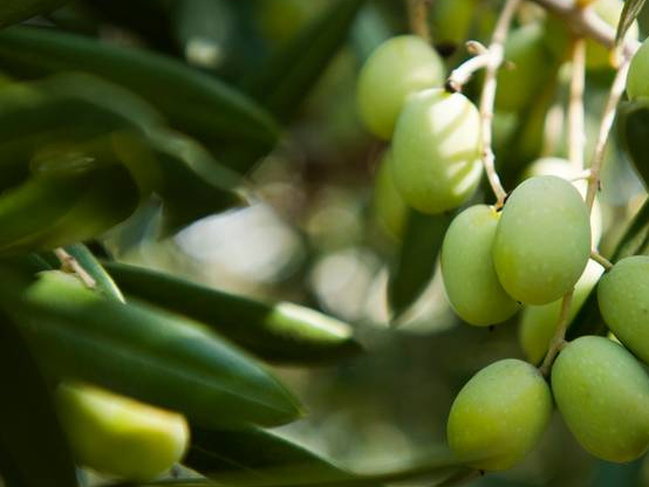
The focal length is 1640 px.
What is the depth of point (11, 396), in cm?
19.6
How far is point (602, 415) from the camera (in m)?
0.245
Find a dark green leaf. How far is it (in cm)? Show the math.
Pixel: (149, 357)
Endpoints: (21, 304), (299, 413)
Apparent size = sqrt((299 - 21)^2 + (413 - 304)^2) = 299 px
Real size: about 4.2 cm
Distance = focal length * real size / apparent size = 1640 * 4.2 / 299 = 23.0 cm
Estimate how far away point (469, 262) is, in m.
0.261
